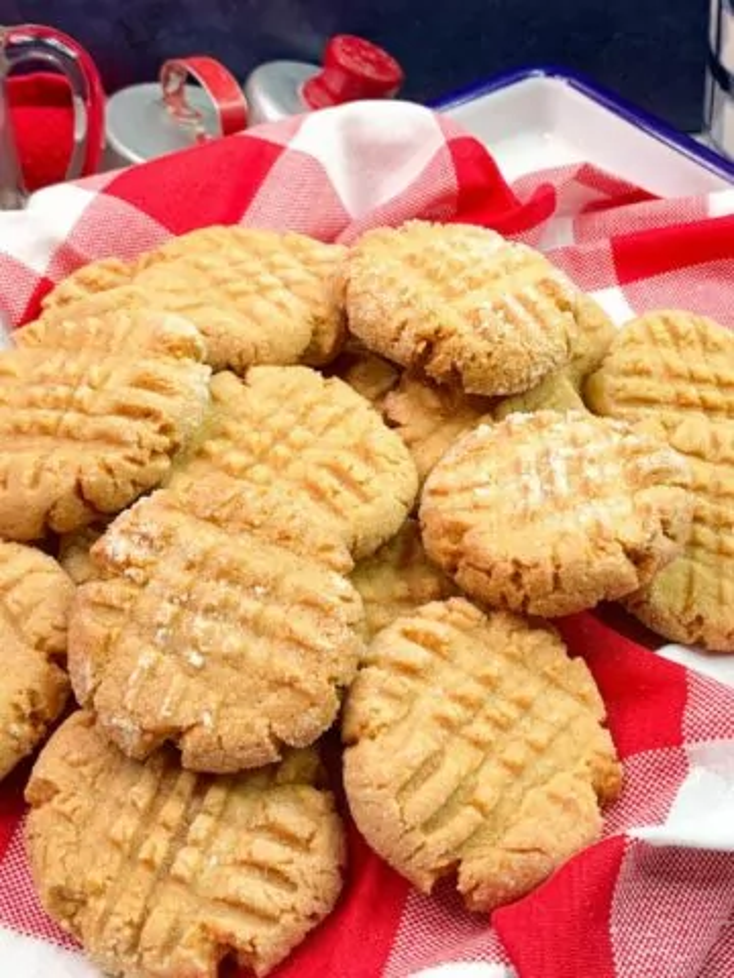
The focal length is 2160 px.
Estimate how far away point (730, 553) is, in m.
0.51
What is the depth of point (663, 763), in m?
0.48
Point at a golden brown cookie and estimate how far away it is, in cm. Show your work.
Position in the image: (478, 750)
Endpoints: (433, 604), (518, 897)
Span in the image = √((518 − 433)² + (897 − 604)²) = 305 px
Physical span ≈ 6.7 cm
Depth = focal length × physical span / span in the image = 2160 × 6.7 / 305 = 47.4 cm
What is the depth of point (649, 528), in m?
0.49
